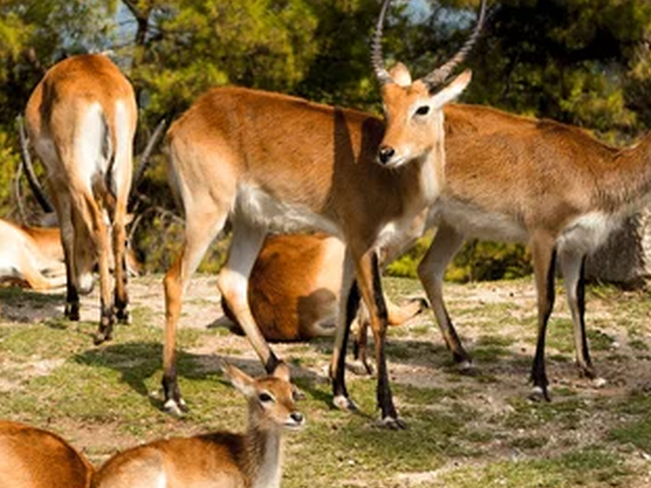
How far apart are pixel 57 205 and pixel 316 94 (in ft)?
57.0

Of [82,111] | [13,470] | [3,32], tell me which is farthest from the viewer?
[3,32]

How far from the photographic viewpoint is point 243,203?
779 inches

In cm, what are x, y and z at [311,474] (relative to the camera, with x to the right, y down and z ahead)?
(-7, 117, 1653)

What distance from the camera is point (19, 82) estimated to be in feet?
131

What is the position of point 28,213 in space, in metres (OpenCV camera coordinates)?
(-3.57, -0.36, 39.17)

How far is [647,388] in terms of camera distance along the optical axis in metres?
20.1

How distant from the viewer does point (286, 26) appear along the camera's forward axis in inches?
1559

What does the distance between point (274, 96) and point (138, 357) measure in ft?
7.17

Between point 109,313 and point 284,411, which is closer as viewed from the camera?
point 284,411

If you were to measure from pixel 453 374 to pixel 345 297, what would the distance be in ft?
4.34

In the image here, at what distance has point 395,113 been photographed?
18973 millimetres

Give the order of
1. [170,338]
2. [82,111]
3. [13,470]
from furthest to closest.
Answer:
[82,111], [170,338], [13,470]

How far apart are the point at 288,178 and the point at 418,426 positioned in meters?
1.92

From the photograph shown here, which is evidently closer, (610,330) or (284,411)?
(284,411)

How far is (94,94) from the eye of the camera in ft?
75.3

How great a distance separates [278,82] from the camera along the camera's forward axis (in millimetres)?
39725

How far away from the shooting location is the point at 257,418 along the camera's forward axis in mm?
14643

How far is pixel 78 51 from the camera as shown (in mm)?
39976

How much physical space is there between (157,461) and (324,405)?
189 inches

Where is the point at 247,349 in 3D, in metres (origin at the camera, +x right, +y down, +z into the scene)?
(-0.53, 0.71, 21.91)

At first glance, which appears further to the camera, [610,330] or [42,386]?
[610,330]

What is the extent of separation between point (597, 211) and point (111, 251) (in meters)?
5.44
